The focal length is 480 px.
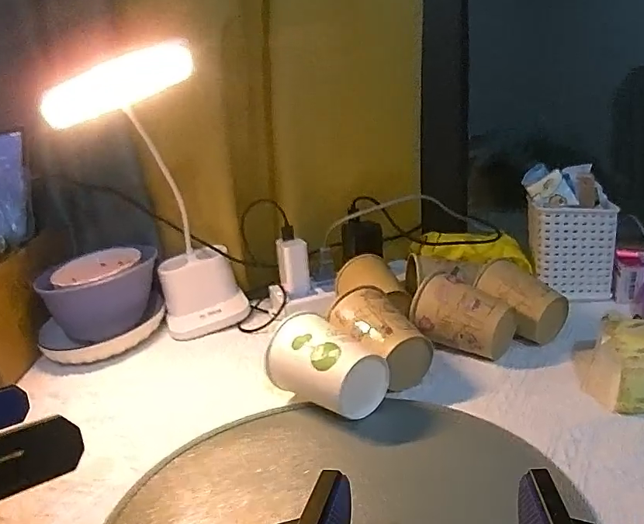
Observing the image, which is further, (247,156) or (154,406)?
(247,156)

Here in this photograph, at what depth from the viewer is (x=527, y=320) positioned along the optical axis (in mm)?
414

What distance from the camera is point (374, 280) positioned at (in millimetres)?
493

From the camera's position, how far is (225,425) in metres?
0.366

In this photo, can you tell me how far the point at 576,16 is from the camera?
2.302ft

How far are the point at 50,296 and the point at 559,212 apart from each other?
0.583 meters

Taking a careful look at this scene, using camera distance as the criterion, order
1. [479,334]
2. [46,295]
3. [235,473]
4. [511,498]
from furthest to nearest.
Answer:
[46,295] > [479,334] > [235,473] > [511,498]

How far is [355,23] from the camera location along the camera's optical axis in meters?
0.510

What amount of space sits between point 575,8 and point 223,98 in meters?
0.634

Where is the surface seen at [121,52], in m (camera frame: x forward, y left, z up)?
(0.499, 0.249, 0.255)

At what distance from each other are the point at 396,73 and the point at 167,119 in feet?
0.884

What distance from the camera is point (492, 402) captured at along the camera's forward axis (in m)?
0.347

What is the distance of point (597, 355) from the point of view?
352mm

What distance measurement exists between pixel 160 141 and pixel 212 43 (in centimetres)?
12.9

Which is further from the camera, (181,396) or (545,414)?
(181,396)

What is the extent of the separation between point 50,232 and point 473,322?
1.864 ft

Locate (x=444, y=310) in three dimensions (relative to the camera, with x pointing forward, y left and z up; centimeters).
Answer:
(42.0, -11.0, -4.3)

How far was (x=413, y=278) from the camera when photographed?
521 millimetres

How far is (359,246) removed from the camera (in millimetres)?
560

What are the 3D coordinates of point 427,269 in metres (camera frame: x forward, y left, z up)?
(0.488, -0.109, -0.007)

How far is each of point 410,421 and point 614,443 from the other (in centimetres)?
15.5

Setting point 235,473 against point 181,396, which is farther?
point 181,396

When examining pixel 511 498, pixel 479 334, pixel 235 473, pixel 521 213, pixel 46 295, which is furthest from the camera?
pixel 521 213
